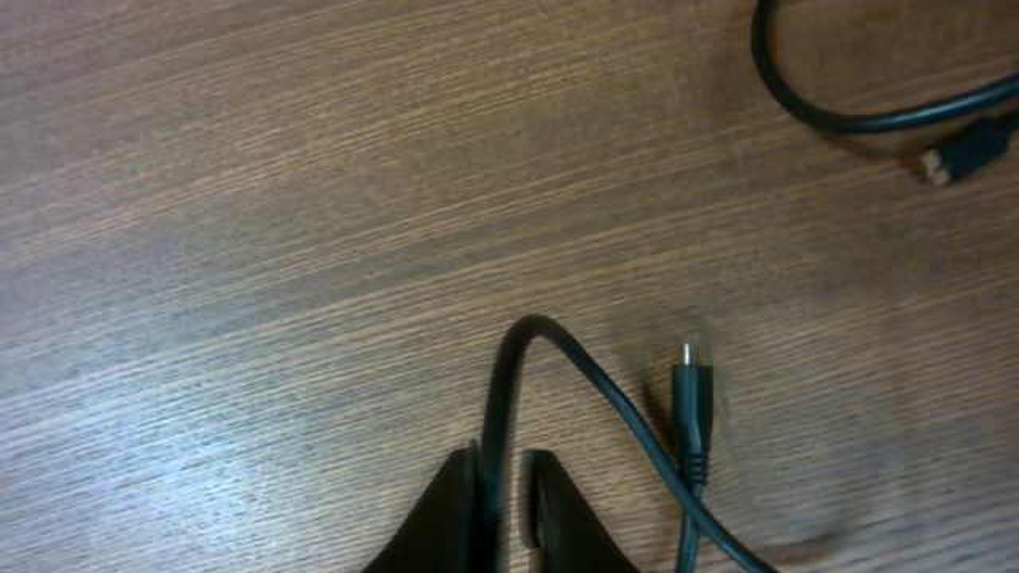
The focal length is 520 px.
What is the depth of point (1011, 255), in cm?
17.6
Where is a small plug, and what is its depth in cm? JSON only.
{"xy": [975, 145], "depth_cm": 18.0}
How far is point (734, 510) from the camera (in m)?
0.17
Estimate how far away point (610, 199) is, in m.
0.19
